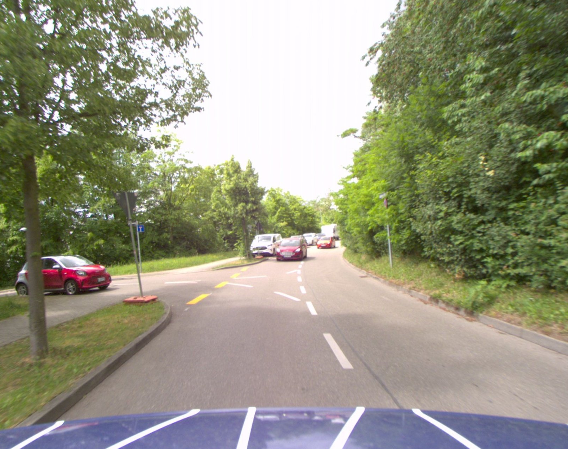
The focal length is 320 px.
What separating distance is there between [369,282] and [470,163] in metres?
6.61

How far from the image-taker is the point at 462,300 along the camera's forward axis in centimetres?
698

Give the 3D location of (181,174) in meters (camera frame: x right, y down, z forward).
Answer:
(-10.24, -4.82, 30.92)

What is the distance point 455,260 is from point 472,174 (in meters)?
1.93

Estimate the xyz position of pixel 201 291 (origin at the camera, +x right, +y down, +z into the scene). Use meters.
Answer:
(-3.01, 2.40, 11.14)

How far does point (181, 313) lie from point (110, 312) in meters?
1.77

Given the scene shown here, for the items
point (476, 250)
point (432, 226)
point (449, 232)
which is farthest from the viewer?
point (432, 226)

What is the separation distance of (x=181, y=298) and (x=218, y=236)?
83.1 feet

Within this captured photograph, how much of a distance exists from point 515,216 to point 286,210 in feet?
186

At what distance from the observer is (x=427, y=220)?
8.01 m

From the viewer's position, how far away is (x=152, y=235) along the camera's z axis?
29129 millimetres

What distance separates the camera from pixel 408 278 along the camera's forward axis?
33.2ft

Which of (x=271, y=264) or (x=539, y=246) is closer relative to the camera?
(x=539, y=246)

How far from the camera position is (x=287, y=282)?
41.8 ft

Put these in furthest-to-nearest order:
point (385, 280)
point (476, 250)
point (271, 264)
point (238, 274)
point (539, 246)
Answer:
point (271, 264) → point (238, 274) → point (385, 280) → point (476, 250) → point (539, 246)

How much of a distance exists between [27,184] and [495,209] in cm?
773

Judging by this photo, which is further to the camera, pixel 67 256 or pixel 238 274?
pixel 67 256

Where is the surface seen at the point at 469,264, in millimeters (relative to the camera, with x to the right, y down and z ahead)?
(3894, 880, 7223)

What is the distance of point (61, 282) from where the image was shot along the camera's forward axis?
35.4 ft

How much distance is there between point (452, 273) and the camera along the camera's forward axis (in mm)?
7623

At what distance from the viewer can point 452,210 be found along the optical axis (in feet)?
24.6

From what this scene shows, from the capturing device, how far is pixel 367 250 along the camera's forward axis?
1536 centimetres

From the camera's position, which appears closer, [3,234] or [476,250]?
[476,250]
